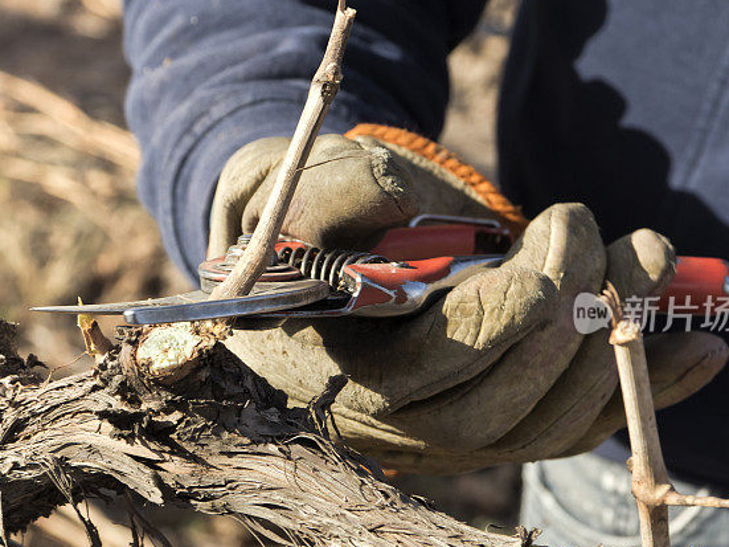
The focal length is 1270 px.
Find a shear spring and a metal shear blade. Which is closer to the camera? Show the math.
Shear spring: pixel (323, 261), depth ≈ 38.8 cm
Metal shear blade: pixel (204, 303), depth ≈ 34.4 cm
Comparison: 34.4 < 38.8
Closer to the camera: metal shear blade
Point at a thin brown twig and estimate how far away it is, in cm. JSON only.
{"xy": [650, 454], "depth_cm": 33.6}
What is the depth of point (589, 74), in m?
0.53
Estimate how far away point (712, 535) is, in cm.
56.5
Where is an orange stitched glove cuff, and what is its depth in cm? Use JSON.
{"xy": [449, 166], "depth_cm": 45.6}
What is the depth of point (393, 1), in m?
0.51
